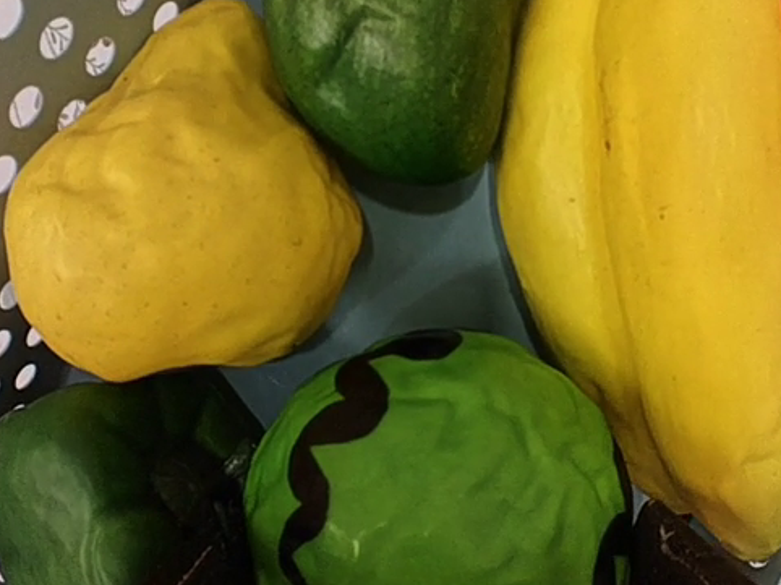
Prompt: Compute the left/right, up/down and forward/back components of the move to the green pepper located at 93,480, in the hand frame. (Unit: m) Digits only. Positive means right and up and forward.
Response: (-0.065, +0.013, -0.004)

